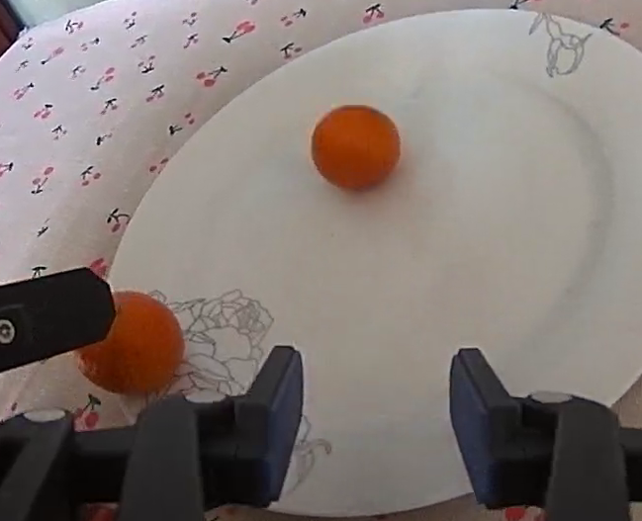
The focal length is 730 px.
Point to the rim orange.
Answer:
(137, 344)

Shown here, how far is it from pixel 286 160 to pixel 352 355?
97mm

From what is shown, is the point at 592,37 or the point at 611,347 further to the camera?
the point at 592,37

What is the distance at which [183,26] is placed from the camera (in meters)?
0.41

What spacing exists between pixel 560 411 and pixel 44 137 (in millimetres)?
352

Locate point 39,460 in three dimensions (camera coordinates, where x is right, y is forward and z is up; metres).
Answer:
(-0.033, 0.080, -0.024)

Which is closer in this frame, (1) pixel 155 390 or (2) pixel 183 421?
(2) pixel 183 421

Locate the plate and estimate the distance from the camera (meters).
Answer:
(528, 240), 0.216 meters

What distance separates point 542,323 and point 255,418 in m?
0.11

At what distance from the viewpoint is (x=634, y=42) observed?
0.26m

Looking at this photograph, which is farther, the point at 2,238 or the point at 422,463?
the point at 2,238

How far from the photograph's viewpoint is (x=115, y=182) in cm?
32.8

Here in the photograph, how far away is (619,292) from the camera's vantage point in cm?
18.4

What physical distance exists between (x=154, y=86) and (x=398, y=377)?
0.23m

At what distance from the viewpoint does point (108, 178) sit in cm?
33.1

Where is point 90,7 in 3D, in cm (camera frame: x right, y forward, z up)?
(-15.9, 46.3, 16.8)

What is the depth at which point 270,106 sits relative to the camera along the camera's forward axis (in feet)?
0.99

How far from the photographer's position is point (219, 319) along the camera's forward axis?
9.60 inches

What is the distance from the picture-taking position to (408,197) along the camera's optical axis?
24.7cm
